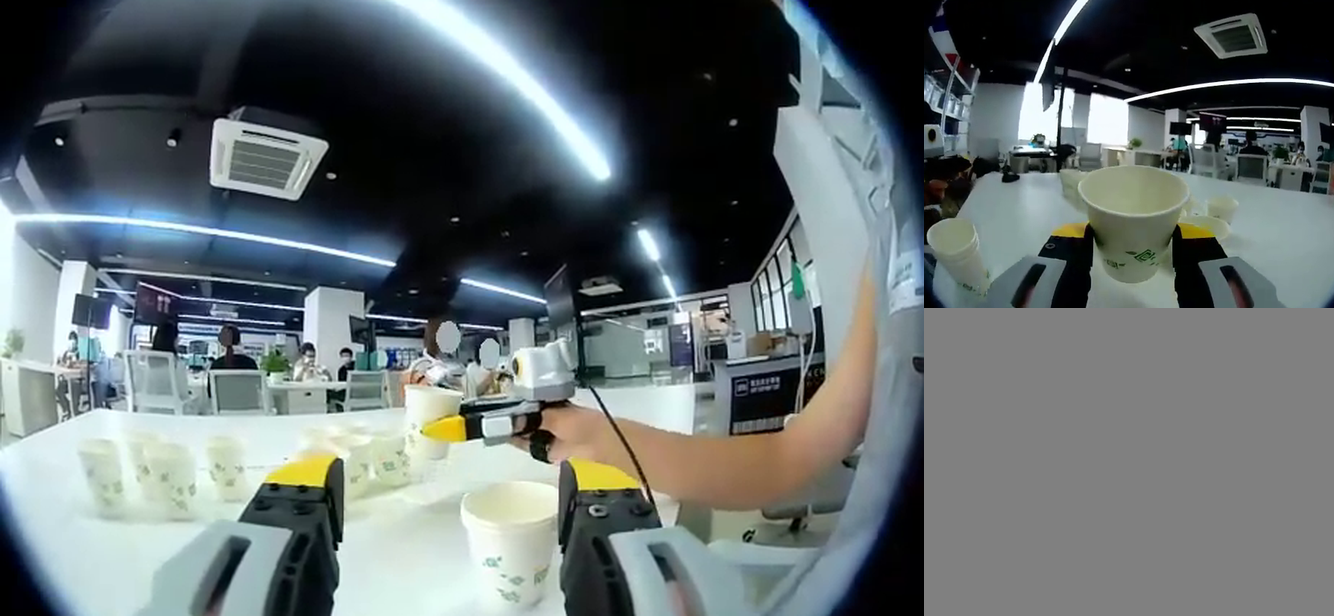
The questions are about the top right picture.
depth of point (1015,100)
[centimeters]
372.0 cm.

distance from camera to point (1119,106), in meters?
5.969 m.

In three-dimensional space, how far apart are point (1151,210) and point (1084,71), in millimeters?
4616 mm.

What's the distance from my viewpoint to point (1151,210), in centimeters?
12.4 cm.

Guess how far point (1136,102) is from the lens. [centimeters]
601.3 cm.

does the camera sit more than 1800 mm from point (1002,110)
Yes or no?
Yes.

